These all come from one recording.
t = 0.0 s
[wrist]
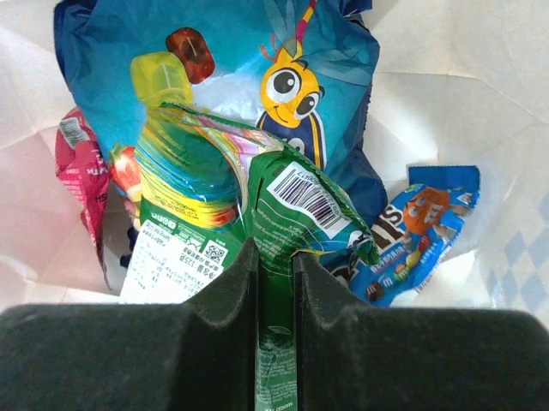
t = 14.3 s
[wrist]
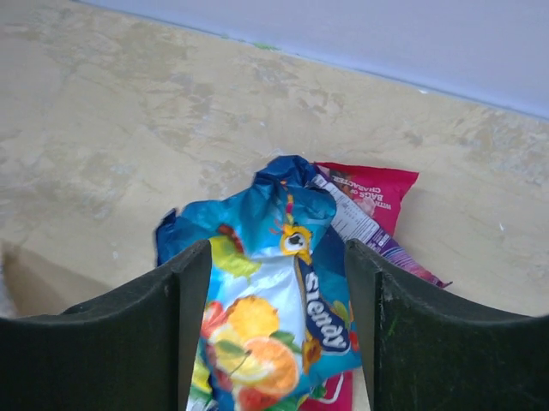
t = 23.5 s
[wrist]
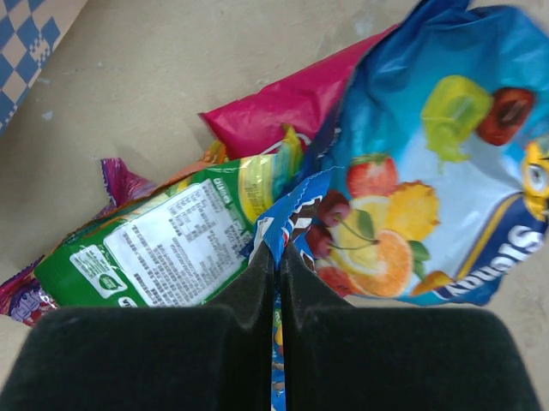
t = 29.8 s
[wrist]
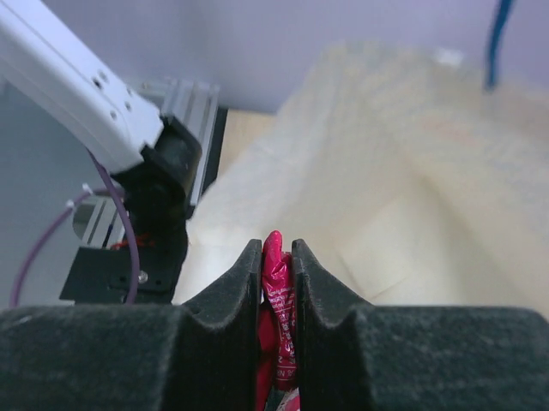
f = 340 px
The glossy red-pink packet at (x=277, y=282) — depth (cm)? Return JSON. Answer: {"value_cm": 11.5}
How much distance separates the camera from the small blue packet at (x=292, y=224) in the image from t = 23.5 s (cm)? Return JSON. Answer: {"value_cm": 15.5}
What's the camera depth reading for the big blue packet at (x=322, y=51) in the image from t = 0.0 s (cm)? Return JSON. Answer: {"value_cm": 16.9}
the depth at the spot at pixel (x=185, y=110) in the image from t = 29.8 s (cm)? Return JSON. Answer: {"value_cm": 56.3}
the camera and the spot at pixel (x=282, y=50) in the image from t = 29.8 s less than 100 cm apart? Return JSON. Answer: {"value": true}
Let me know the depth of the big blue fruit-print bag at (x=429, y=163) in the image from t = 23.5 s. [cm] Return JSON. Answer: {"value_cm": 17.2}
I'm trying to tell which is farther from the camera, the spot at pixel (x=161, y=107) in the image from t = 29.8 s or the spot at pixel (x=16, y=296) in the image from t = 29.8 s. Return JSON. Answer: {"value": "spot at pixel (x=161, y=107) in the image from t = 29.8 s"}
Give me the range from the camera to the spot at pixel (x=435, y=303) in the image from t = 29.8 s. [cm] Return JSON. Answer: {"value_cm": 44.8}
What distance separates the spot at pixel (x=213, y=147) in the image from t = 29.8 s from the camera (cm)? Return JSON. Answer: {"value_cm": 54.2}
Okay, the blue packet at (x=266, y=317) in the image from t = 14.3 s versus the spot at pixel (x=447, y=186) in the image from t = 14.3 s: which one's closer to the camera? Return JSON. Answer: {"value": "blue packet at (x=266, y=317) in the image from t = 14.3 s"}
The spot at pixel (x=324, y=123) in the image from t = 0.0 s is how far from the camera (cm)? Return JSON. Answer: {"value_cm": 17.6}
